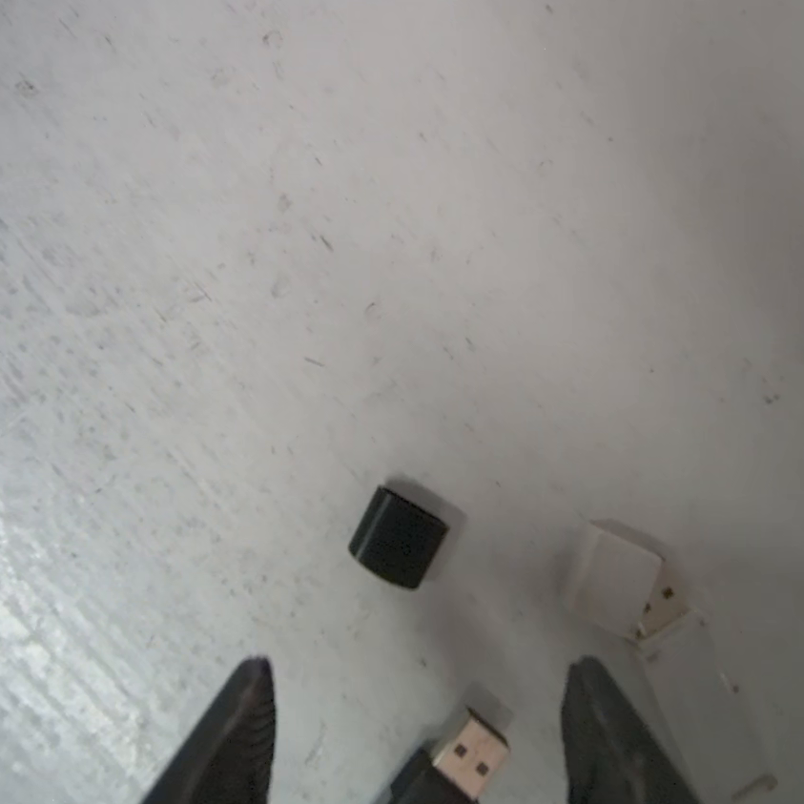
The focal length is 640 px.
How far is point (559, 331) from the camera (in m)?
0.145
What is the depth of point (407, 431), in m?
0.139
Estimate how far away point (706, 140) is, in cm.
15.2
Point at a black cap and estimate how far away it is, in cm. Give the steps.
Location: (397, 538)
Opposite edges: (362, 521), (432, 558)
Size in the image = sqrt((432 - 362)**2 + (558 - 521)**2) = 79 px
True size ~ 1.6 cm
Depth = focal length * true size / size in the image = 640 * 1.6 / 79 = 13.0 cm
